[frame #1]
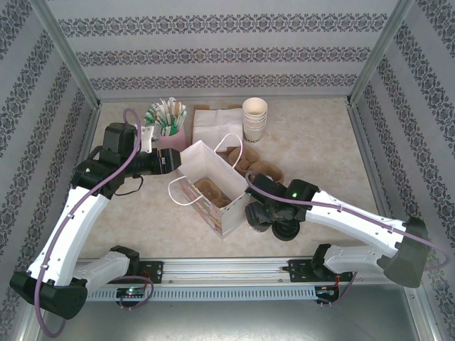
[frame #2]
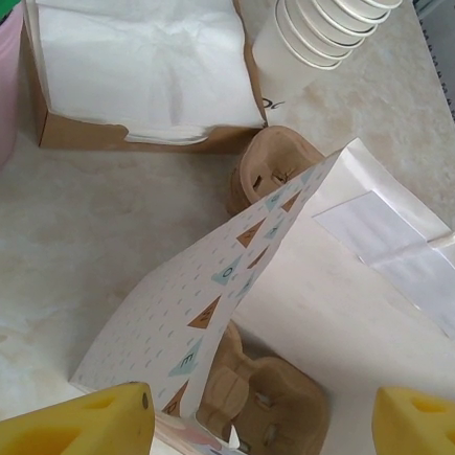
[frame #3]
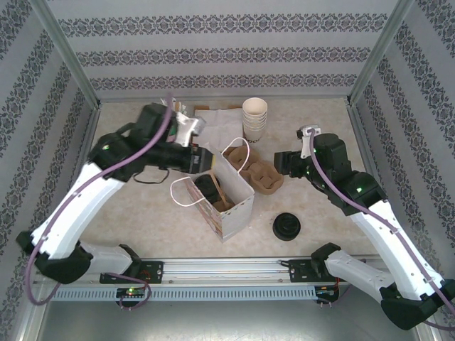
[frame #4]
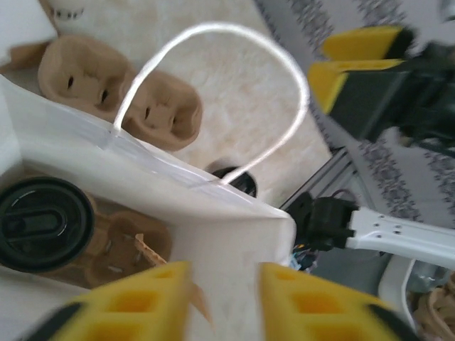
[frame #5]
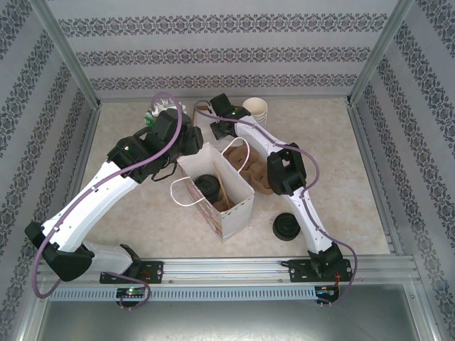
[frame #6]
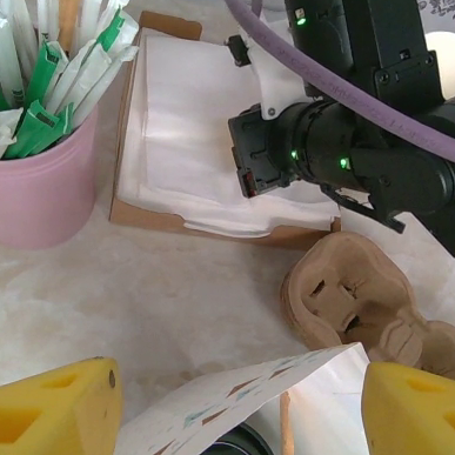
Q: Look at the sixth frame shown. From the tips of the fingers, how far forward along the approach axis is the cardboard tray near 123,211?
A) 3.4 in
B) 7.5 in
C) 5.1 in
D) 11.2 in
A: D) 11.2 in
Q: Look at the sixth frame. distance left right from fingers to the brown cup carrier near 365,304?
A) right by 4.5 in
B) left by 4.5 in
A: A) right by 4.5 in
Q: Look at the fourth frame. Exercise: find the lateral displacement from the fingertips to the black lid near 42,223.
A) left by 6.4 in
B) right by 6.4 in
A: A) left by 6.4 in
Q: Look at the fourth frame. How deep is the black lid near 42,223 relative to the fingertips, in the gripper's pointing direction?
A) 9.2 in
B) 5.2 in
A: B) 5.2 in
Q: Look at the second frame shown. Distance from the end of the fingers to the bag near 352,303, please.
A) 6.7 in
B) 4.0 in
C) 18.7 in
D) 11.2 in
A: A) 6.7 in
